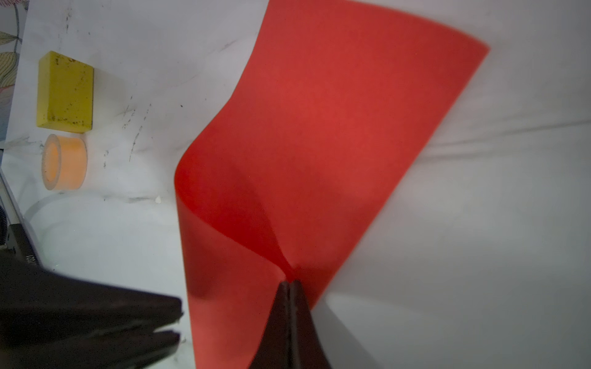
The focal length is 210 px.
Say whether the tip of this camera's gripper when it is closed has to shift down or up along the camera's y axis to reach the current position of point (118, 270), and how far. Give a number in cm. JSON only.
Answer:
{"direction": "down", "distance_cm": 2.4}

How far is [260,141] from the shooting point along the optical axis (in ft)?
0.347

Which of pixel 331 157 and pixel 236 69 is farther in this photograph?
pixel 236 69

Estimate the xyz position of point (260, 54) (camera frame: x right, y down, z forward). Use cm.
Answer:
(-1.4, -5.9, 10.8)

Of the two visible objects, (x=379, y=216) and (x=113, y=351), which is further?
(x=379, y=216)

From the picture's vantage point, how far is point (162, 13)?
15.4cm

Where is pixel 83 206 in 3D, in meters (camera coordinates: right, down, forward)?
(-0.203, 0.030, 0.205)

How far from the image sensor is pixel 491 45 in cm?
6.7

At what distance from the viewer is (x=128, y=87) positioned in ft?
0.567

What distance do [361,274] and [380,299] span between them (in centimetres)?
1.0

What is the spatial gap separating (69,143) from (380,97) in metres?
0.272

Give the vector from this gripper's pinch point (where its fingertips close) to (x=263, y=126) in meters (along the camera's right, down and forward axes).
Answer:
(-0.011, -0.073, 0.011)

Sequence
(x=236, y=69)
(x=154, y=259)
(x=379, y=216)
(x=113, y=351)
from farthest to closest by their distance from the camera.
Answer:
(x=154, y=259) → (x=236, y=69) → (x=379, y=216) → (x=113, y=351)

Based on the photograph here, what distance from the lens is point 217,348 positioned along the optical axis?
11.0 centimetres

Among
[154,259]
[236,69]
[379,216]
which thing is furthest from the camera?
[154,259]

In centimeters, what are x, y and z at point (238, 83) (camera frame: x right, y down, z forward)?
(-2.8, -4.8, 11.5)

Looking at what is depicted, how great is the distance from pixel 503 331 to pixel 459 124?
0.207 feet

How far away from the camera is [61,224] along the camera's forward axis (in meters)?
0.228

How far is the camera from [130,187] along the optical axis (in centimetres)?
16.6

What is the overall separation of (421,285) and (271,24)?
0.127m

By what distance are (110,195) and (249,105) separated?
16.0 cm

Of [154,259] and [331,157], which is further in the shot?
[154,259]

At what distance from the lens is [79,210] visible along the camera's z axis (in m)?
0.208

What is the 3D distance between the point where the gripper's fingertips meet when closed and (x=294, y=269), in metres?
0.010

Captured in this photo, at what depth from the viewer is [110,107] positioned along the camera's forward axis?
0.612 feet

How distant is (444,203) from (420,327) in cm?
4.3

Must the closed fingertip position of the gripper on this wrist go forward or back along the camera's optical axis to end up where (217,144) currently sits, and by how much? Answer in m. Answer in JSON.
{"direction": "forward", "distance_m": 0.024}
